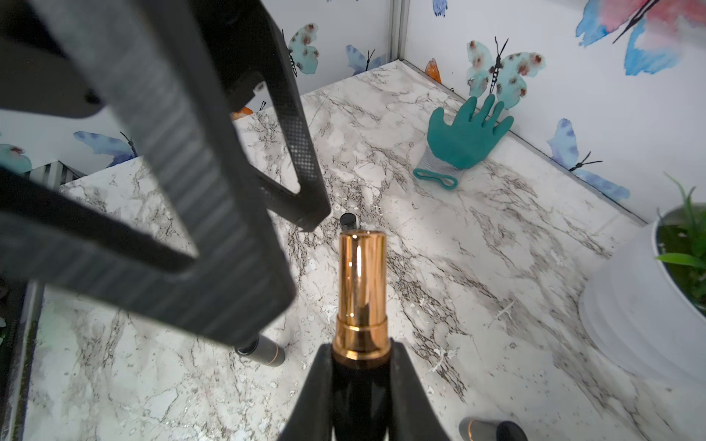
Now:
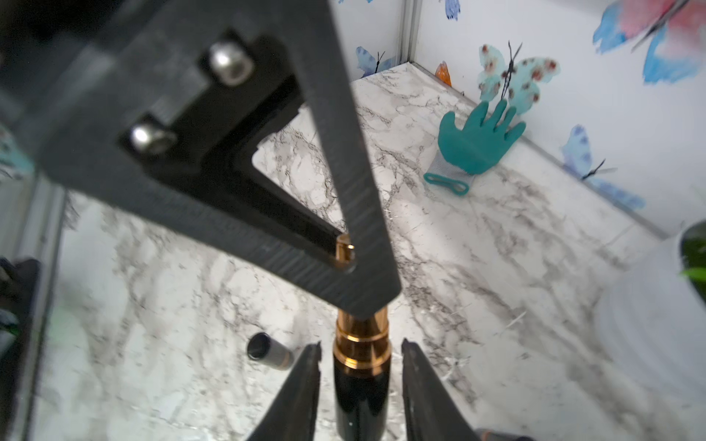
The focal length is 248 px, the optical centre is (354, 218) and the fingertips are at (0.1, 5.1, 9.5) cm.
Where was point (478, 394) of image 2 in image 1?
[466, 384]
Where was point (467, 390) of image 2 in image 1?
[456, 380]
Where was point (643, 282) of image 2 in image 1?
[624, 268]
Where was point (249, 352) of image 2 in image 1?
[238, 349]
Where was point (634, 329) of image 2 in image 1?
[615, 315]
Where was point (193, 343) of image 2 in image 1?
[184, 342]
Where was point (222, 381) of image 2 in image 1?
[213, 379]
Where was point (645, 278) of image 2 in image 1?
[626, 264]
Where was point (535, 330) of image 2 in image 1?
[523, 320]
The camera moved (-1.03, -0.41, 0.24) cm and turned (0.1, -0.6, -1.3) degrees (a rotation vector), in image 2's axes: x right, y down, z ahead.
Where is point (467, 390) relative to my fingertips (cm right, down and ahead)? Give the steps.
Same point in image 1: (456, 380)
Lens distortion: small
Corrected for the turn = (456, 380) rotated by (-0.1, 0.6, 1.3) degrees = (455, 384)
Parallax in x = 455 - 467 = -12 px
Pixels from centre = 455 - 354 = 101 px
Depth = (focal length * move right - pixels from centre * move ahead) / parallax = (248 * (-1.03) - 101 * 0.24) / (-12) = (-255.44 - 24.24) / (-12) = -279.68 / (-12) = 23.3 cm
Right of the camera: about 10.6 cm
Down from the camera: about 15.1 cm
Offset = (right, down, depth) - fingertips = (10.6, 15.1, 23.3) - (0.1, 5.1, 9.5) = (10.5, 10.0, 13.8) cm
If I closed now, would that point be between the fingertips? no
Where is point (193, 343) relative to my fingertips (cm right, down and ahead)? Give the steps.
Same point in image 1: (184, 342)
Lens distortion: small
Corrected for the turn = (184, 342) rotated by (-0.1, 0.6, 1.3) degrees = (185, 338)
Parallax in x = 185 - 193 = -8 px, too small to triangulate
Estimated depth: about 27.0 cm
Right of the camera: about -17.6 cm
Down from the camera: about 12.7 cm
Offset = (right, down, depth) - fingertips = (-17.6, 12.7, 27.0) - (0.1, 5.1, 9.5) = (-17.7, 7.6, 17.5) cm
If I closed now, would that point be between the fingertips? no
